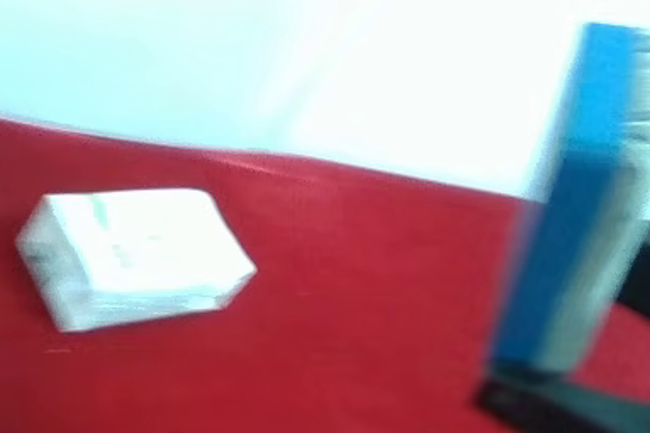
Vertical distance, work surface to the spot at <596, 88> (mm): 314
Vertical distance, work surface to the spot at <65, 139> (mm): 0
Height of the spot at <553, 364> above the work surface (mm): 243
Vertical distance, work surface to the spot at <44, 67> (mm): 34
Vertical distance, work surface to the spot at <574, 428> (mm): 235
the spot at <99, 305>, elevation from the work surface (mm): 28
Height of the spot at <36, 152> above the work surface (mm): 0
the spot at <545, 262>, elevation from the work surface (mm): 273
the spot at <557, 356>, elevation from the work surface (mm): 247
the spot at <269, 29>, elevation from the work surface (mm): 100
